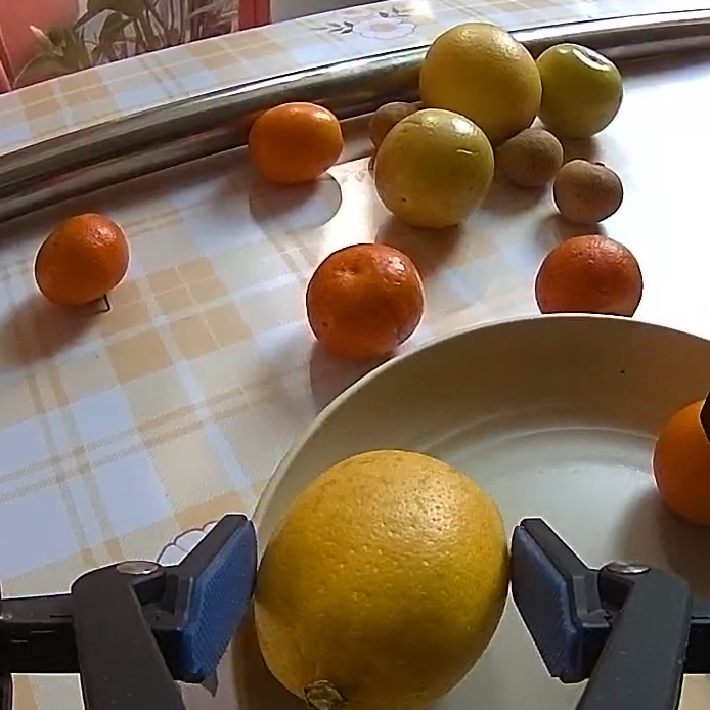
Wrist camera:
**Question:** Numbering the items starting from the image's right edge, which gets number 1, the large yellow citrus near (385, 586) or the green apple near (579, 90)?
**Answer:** The green apple

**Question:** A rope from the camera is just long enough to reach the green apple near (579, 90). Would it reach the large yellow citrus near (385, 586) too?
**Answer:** Yes

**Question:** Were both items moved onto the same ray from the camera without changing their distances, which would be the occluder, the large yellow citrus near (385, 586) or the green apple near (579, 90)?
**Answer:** The large yellow citrus

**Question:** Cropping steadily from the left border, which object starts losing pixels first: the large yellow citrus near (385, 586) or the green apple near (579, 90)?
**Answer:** The large yellow citrus

